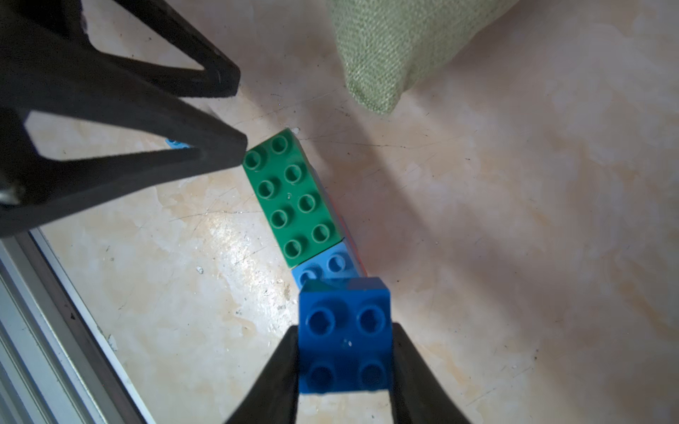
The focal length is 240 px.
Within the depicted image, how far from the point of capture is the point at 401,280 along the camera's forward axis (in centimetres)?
19.8

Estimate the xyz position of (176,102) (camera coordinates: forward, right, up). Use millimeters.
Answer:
(78, -54, 33)

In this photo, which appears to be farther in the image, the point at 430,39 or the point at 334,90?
the point at 334,90

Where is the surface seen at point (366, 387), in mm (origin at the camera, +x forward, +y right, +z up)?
(82, 9, -58)

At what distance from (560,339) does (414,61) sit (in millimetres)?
221

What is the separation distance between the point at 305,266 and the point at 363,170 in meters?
0.104

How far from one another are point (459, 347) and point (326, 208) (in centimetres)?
15.9

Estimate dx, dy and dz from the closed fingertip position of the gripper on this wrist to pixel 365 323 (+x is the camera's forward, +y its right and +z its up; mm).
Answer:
(-10, 8, 13)

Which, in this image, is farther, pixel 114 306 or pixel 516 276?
pixel 114 306

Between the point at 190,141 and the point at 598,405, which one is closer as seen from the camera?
the point at 190,141

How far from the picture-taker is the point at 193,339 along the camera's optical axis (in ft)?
0.689

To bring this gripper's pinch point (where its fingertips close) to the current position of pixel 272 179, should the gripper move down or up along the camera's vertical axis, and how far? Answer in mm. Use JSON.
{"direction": "up", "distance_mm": 66}

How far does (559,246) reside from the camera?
18.8 cm

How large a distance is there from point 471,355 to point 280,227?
0.180 metres

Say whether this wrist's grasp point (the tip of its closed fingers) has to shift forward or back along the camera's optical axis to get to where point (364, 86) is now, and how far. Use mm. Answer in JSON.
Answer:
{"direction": "forward", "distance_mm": 22}

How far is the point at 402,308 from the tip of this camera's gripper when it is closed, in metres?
0.116

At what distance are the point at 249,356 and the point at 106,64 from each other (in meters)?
0.211

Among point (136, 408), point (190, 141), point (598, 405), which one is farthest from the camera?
point (136, 408)

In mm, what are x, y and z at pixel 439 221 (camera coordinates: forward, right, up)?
(197, 81, -10)

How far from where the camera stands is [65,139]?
233 mm

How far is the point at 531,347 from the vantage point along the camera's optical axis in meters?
0.186

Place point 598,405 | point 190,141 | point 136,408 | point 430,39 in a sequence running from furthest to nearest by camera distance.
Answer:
1. point 136,408
2. point 598,405
3. point 430,39
4. point 190,141

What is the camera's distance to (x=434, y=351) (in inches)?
7.57

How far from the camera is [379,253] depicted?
20.1cm

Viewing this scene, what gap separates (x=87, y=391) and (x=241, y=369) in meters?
0.139

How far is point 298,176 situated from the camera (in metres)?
0.131

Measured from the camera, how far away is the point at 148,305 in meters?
0.215
